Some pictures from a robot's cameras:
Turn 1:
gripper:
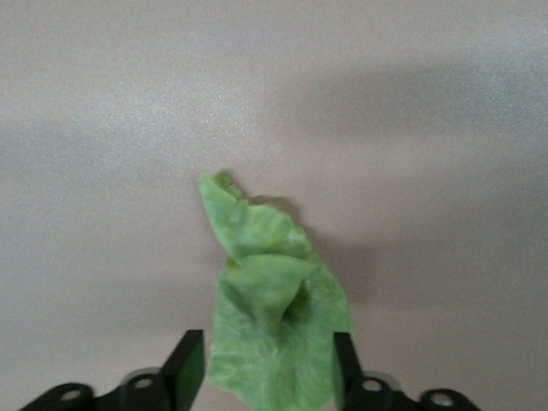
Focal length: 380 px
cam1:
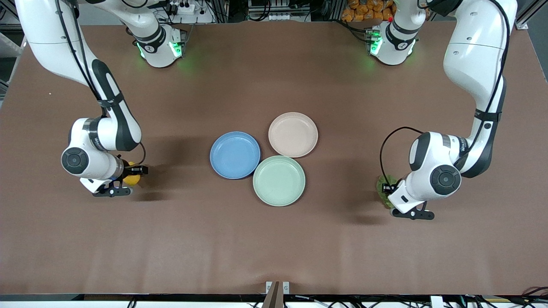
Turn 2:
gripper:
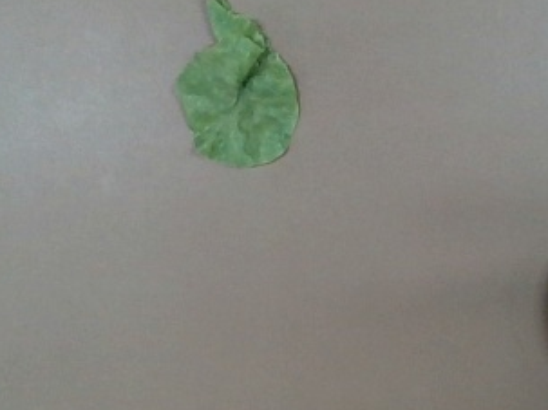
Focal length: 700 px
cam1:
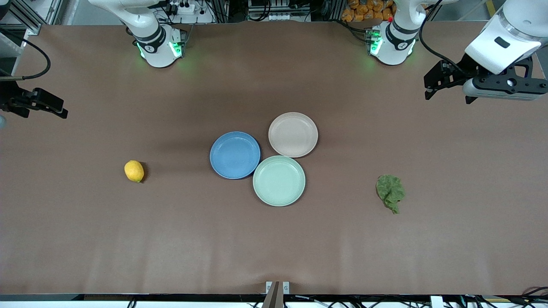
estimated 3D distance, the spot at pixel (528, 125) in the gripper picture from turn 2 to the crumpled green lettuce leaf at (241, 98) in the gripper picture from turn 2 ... 26 centimeters
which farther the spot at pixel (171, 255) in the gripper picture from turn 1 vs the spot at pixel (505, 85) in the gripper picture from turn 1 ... The spot at pixel (171, 255) in the gripper picture from turn 1
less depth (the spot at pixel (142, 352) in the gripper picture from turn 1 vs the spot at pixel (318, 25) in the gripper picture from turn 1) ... The spot at pixel (318, 25) in the gripper picture from turn 1
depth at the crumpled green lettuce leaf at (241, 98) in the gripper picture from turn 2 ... 62 centimeters
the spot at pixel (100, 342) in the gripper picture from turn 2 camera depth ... 65 centimeters
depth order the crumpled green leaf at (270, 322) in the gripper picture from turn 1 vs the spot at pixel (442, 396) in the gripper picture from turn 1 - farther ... The crumpled green leaf at (270, 322) in the gripper picture from turn 1
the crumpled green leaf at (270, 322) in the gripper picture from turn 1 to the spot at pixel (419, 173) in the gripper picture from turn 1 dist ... 11 centimeters
